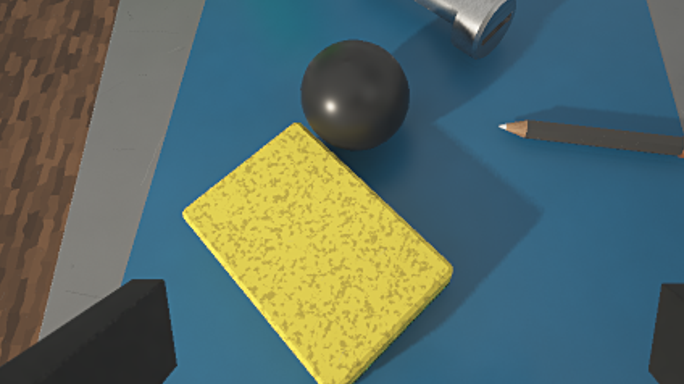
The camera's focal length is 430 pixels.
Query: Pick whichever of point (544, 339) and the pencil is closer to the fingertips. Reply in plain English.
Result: Measured against point (544, 339) and the pencil, the gripper tips sit closer to point (544, 339).
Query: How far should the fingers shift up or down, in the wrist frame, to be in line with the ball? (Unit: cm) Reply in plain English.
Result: The vertical component of the ball's offset from the gripper axis, in the wrist image, is 4.5 cm up.
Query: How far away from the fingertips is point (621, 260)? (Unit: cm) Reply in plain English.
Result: The separation between the fingertips and point (621, 260) measures 14.3 cm.
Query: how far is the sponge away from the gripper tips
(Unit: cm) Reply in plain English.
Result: From the fingertips, the distance to the sponge comes to 9.2 cm.
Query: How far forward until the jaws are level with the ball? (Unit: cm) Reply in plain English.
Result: Looking down the gripper's axis, the fingertips are behind the ball by 10.3 cm.
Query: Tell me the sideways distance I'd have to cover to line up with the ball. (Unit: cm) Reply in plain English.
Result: The side offset from the fingertips to the ball works out to 2.4 cm to the left.
